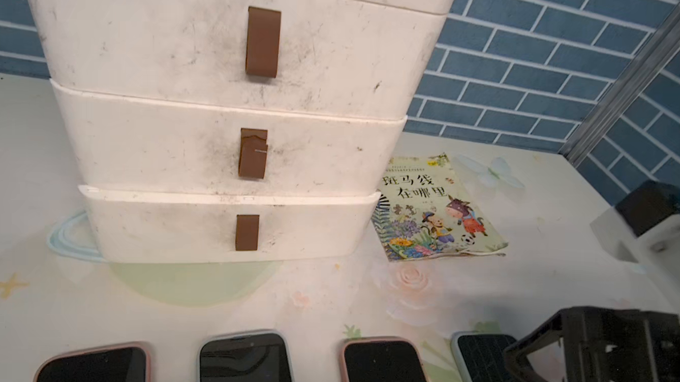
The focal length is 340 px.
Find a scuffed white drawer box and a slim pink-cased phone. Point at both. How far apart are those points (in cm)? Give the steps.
Scuffed white drawer box: at (146, 144), depth: about 25.5 cm
Slim pink-cased phone: at (126, 345), depth: about 26.2 cm
Gap across the image: about 14.4 cm
Depth gap = 26.2 - 25.5 = 0.7 cm
Total distance = sqrt(gap across the image^2 + depth gap^2) = sqrt(14.4^2 + 0.7^2) = 14.4 cm
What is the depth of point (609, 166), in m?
0.65
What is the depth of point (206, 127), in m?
0.26
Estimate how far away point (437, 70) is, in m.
0.58
